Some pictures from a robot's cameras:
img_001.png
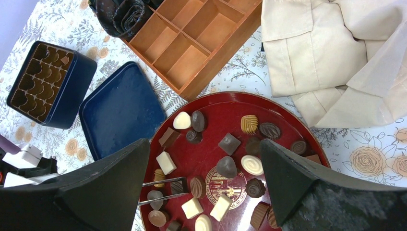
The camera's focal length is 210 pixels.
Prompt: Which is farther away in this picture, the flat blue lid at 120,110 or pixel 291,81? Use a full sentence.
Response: Depth comparison of the flat blue lid at 120,110 and pixel 291,81: the farther is the flat blue lid at 120,110.

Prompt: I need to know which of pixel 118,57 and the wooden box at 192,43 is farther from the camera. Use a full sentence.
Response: Out of pixel 118,57 and the wooden box at 192,43, the one further from the camera is pixel 118,57.

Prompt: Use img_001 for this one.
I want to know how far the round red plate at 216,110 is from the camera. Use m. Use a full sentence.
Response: In camera coordinates, the round red plate at 216,110 has a depth of 0.362 meters.

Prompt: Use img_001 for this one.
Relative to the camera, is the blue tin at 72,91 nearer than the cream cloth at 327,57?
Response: no

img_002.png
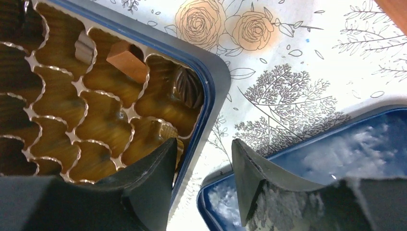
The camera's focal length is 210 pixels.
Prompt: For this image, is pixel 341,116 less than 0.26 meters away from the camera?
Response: yes

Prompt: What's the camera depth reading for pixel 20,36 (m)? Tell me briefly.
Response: The depth at pixel 20,36 is 0.150 meters.

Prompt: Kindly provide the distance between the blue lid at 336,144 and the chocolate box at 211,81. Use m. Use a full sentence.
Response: A string stretched from the blue lid at 336,144 to the chocolate box at 211,81 would measure 0.109 meters.

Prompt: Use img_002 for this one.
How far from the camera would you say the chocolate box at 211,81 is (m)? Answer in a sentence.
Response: The distance from the camera to the chocolate box at 211,81 comes out to 0.109 meters.

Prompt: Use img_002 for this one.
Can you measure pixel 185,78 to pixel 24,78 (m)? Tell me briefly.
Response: Pixel 185,78 and pixel 24,78 are 0.133 meters apart.

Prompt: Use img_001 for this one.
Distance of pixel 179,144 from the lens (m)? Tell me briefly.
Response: The depth at pixel 179,144 is 0.375 meters.

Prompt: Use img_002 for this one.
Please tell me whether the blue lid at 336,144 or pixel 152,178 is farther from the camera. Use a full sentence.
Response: As for the blue lid at 336,144 and pixel 152,178, the farther away is the blue lid at 336,144.

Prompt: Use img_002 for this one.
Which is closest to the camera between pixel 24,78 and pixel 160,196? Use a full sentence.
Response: Between pixel 24,78 and pixel 160,196, the one that comes first in depth is pixel 160,196.

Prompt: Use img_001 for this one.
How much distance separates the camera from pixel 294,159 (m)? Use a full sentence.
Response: Relative to the camera, pixel 294,159 sits at a depth of 0.100 meters.

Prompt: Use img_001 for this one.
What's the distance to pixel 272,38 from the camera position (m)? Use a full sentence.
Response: By my estimate, pixel 272,38 is 0.315 meters from the camera.

